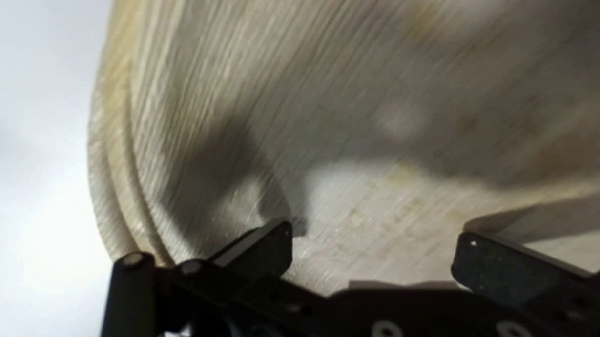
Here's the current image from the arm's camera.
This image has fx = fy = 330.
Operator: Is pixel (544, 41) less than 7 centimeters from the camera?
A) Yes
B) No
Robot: B
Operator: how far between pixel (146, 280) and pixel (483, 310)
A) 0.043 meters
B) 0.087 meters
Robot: B
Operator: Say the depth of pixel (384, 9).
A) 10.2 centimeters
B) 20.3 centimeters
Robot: A
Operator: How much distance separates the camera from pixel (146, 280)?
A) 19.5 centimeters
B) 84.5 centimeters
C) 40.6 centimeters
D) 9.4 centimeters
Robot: D
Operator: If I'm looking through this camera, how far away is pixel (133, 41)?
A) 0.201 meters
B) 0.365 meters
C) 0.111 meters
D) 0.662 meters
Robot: C
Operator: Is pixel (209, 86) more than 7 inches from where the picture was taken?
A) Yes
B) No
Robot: B
